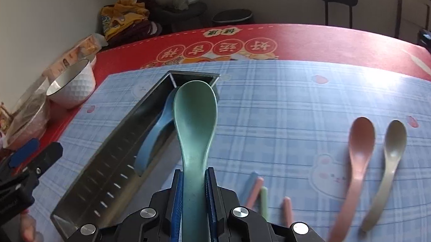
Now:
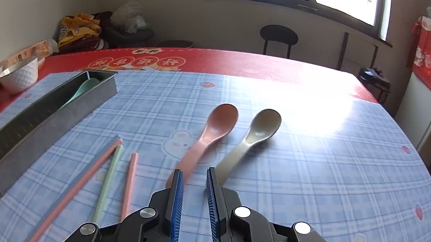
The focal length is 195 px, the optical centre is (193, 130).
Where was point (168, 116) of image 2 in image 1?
[301, 133]
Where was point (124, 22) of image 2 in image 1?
[172, 0]
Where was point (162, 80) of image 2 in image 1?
[267, 76]
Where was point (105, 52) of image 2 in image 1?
[168, 38]
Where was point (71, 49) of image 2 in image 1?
[122, 39]
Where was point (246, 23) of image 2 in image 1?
out of view
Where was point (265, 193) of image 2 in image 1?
[399, 221]
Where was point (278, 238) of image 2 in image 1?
on the gripper
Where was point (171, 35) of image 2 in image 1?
[225, 5]
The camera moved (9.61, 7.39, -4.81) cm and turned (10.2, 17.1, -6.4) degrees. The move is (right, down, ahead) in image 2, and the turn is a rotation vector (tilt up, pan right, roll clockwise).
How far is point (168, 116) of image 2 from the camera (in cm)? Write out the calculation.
Same point in image 1: (301, 133)
Lens distortion: too large to triangulate
Depth by eye: about 27.8 cm
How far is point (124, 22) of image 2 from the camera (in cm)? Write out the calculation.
Same point in image 1: (172, 0)
Lens distortion: too large to triangulate
Depth by eye: about 98.6 cm
